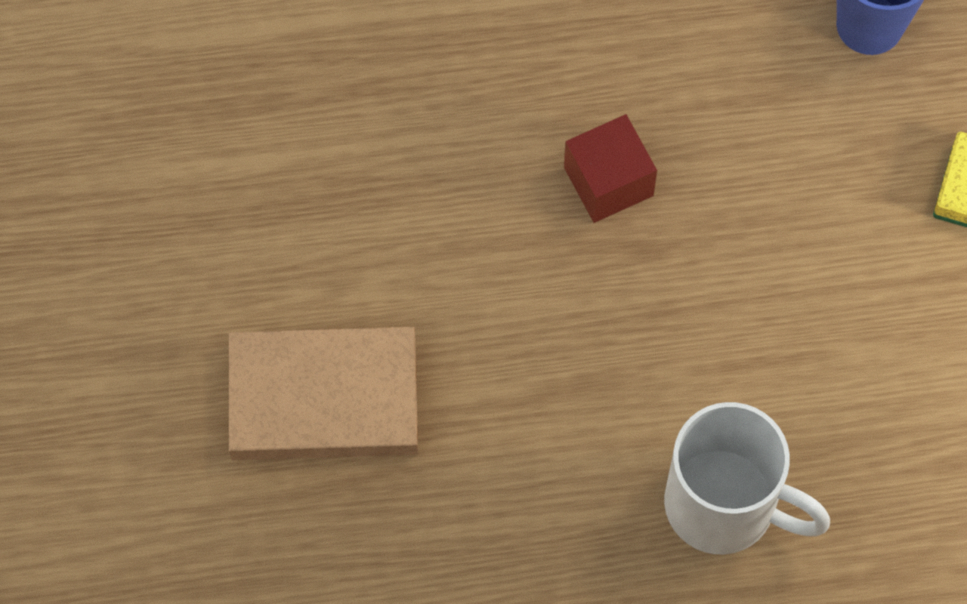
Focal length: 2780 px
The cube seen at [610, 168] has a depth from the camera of 1.9 meters.
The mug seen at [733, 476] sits 1.9 meters from the camera.
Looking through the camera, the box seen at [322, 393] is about 1.9 meters away.
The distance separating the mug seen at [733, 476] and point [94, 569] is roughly 0.4 meters.
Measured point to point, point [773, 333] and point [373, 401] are 0.3 meters apart.
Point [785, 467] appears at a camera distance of 1.8 meters.
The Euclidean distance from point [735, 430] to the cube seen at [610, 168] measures 0.2 meters.
